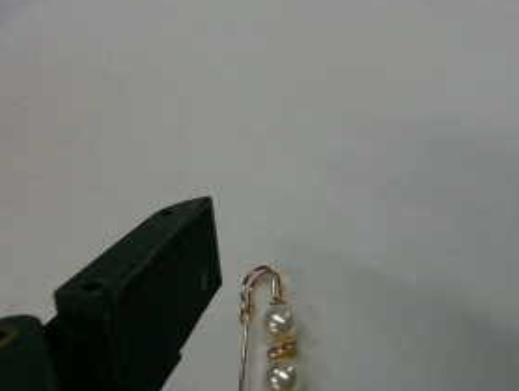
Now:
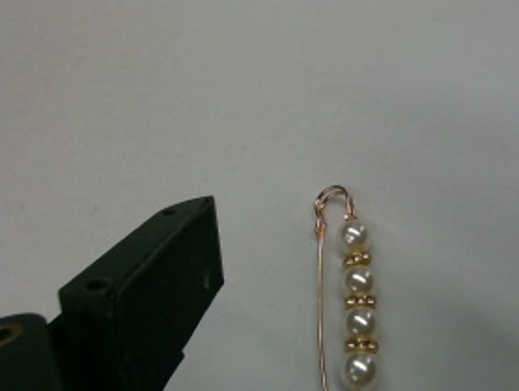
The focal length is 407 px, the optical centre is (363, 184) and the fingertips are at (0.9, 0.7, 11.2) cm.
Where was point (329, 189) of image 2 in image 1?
[254, 272]
